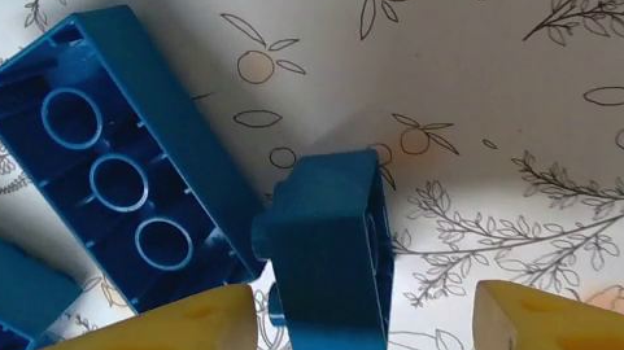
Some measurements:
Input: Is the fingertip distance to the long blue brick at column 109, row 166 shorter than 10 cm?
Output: yes
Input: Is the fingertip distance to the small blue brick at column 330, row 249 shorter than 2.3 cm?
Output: yes
